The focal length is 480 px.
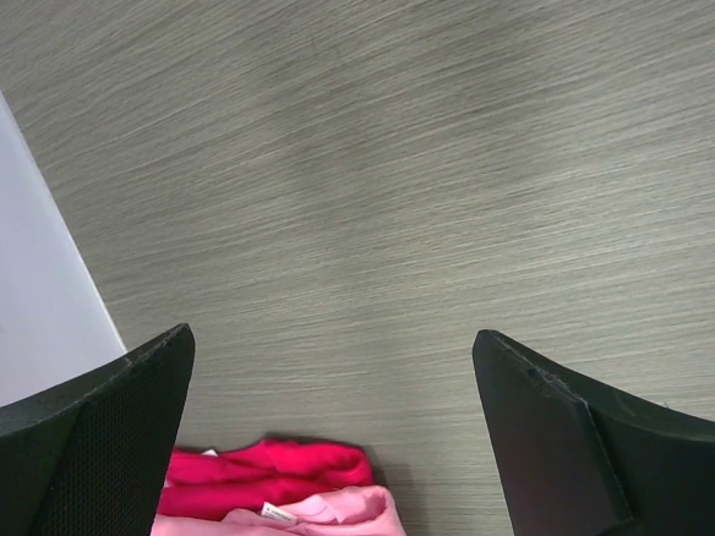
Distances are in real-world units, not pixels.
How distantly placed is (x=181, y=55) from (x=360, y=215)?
0.157 meters

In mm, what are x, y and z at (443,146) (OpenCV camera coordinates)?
(50, -71, 282)

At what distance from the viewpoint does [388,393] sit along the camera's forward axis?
1.173 feet

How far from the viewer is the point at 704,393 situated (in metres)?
0.284

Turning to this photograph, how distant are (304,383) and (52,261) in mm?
263

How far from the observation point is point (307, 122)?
30.3cm

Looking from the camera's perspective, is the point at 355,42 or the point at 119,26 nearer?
the point at 355,42

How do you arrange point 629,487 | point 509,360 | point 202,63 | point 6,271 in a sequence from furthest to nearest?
point 6,271 > point 202,63 > point 509,360 > point 629,487

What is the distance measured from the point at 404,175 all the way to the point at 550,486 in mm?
222

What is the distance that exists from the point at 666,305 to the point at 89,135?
40.8 centimetres

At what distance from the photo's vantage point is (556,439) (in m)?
0.094

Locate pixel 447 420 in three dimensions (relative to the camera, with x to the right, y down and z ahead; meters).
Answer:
(0.066, 0.111, 0.349)

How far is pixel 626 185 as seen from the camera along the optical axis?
0.848ft

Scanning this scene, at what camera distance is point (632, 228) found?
265mm

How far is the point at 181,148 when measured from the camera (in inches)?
13.34

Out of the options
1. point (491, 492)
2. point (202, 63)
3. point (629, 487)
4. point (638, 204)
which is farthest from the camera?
point (491, 492)

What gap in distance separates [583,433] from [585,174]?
0.213 m

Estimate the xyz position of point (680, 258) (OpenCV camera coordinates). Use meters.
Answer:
(0.176, -0.005, 0.263)

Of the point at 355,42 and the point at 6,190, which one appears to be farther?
the point at 6,190

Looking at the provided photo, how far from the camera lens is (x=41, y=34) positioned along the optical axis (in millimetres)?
342

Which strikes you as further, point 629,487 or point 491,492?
point 491,492

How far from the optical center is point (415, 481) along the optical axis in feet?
1.245

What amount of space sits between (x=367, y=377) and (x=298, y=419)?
81 mm
